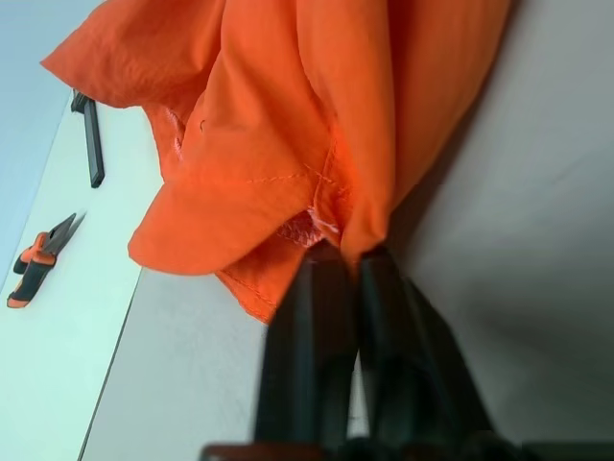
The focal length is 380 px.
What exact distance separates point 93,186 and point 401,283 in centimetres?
32.2

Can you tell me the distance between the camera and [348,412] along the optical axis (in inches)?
2.66

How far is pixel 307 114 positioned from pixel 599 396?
93 millimetres

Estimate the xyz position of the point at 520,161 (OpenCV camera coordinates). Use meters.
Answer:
(0.055, -0.018, 0.096)

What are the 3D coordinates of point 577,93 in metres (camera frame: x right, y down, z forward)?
(0.067, -0.034, 0.092)

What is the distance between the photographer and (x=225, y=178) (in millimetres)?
108

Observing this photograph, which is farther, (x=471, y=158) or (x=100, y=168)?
(x=100, y=168)

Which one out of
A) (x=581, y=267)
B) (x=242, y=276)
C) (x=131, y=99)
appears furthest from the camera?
(x=131, y=99)

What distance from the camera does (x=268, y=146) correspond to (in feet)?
0.331

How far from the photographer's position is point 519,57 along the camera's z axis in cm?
10.3

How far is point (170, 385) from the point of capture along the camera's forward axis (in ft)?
0.567

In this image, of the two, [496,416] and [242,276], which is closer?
[496,416]

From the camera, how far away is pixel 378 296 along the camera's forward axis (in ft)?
0.241

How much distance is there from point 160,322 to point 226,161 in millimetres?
120

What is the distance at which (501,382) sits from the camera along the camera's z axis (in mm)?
90

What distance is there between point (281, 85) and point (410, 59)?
1.40 inches

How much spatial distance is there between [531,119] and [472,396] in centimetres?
7.3

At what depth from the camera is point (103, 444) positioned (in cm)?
20.2

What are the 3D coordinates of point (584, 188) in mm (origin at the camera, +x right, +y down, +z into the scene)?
(65, -10, 86)

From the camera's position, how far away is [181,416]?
0.162m

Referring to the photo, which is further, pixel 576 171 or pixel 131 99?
pixel 131 99

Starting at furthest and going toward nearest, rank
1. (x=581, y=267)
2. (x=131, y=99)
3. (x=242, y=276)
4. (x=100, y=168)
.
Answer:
(x=100, y=168), (x=131, y=99), (x=242, y=276), (x=581, y=267)

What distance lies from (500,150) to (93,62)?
0.587 feet
